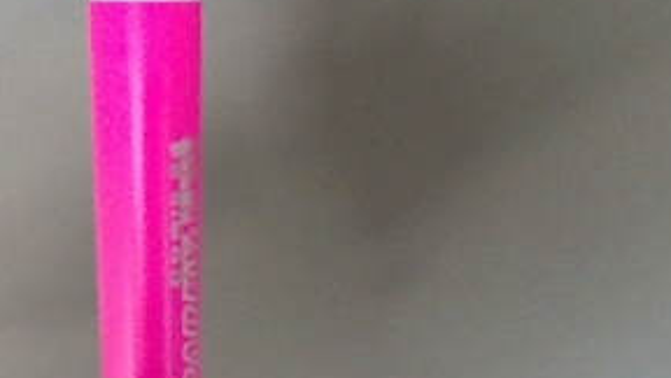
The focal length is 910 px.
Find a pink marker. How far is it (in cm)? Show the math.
Position in the image: (150, 362)
Opposite edges: (99, 277), (201, 275)
Size in pixels = √((201 − 99)² + (277 − 275)²) = 102 px
True size ≈ 1.4 cm
Depth = focal length × true size / size in pixels = 910 × 1.4 / 102 = 12.5 cm
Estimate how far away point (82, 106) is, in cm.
27.1
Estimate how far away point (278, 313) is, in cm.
30.3
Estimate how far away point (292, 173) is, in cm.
27.8
